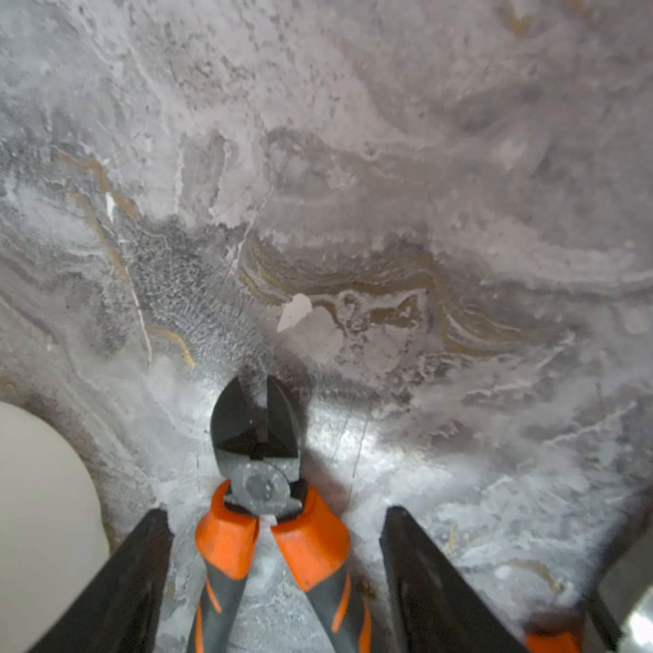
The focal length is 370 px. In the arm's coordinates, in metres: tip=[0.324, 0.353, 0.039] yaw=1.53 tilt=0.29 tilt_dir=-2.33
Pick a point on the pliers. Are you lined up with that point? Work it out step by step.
Pliers: at (258, 459)
Spot straight below the gripper: (292, 496)
Error right in the picture ≈ -0.010 m
Error up in the picture ≈ 0.010 m
Picture right, in the arm's axes = (cos(yaw), sin(yaw)) = (cos(1.53), sin(1.53)) = (0.041, 0.999)
Picture up, in the arm's axes = (-sin(yaw), cos(yaw)) = (-0.999, 0.041)
Move = error right × picture right + error up × picture up = -0.010 × (0.041, 0.999) + 0.010 × (-0.999, 0.041) = (-0.010, -0.010) m
Target = tip + move = (0.324, 0.353) + (-0.010, -0.010) = (0.314, 0.343) m
Length of the move = √((-0.010)² + (-0.010)²) = 0.014 m
Lined up (within 0.02 m)? 0.014 < 0.02, so yes
